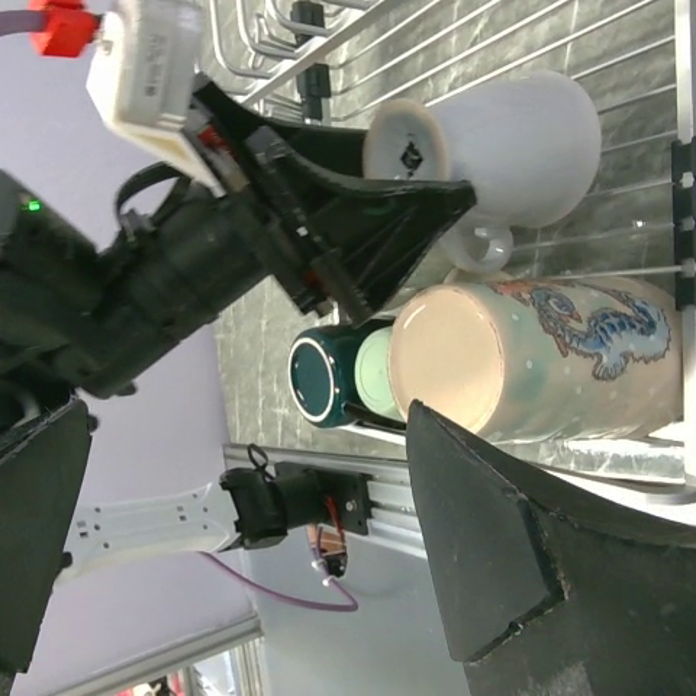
What is the longest measurement of the cream mug at (525, 361)? (Unit: cm)
Approximately 14.2cm.
6cm wide hole, the cream mug at (525, 361) pass or not
True or false?
False.
From the cream mug at (525, 361), how far is the dark teal mug at (322, 354)? (Unit: cm)
Approximately 21.6cm.
What's the range from the camera to the cream mug at (525, 361)? (Unit: cm)
Estimated at 23.7cm.
